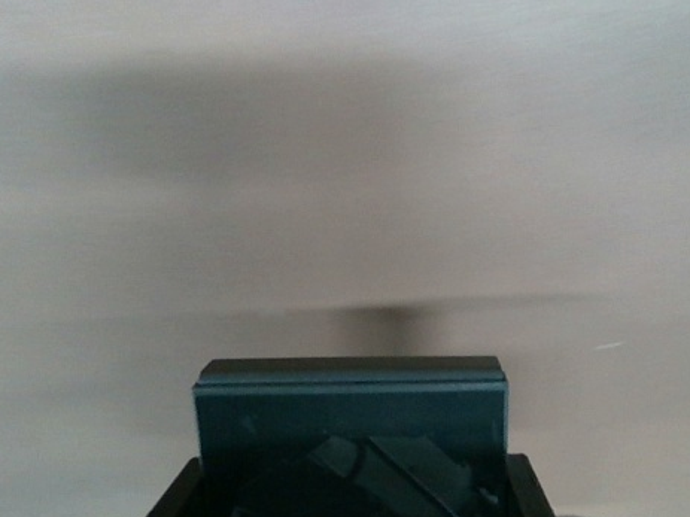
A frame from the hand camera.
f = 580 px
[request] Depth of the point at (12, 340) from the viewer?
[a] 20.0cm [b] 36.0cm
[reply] [a] 20.0cm
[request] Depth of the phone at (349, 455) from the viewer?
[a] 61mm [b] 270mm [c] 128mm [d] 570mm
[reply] [c] 128mm
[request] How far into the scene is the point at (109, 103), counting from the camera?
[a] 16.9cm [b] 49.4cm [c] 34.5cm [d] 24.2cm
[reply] [a] 16.9cm
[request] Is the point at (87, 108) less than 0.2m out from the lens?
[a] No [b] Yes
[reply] [b] Yes
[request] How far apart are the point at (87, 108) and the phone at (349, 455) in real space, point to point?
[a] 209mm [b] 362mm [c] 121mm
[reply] [c] 121mm
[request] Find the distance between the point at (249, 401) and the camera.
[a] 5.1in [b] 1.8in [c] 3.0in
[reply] [a] 5.1in
